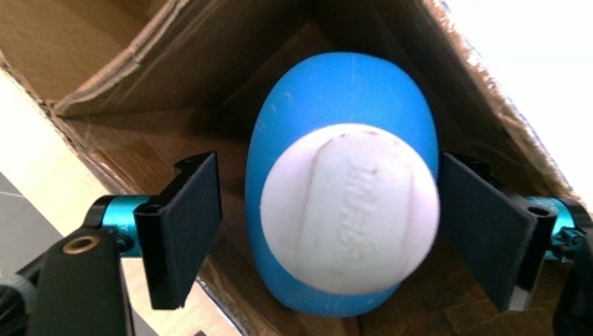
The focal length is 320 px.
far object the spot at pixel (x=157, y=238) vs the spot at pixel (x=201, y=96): the spot at pixel (x=201, y=96)
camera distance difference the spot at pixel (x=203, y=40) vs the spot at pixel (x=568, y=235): 45 mm
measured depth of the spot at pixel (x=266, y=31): 168 mm
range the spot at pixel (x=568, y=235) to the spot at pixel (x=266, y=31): 152 mm
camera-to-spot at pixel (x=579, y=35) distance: 223 mm
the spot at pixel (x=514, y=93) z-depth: 232 mm
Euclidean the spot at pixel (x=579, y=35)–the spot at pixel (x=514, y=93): 56 mm
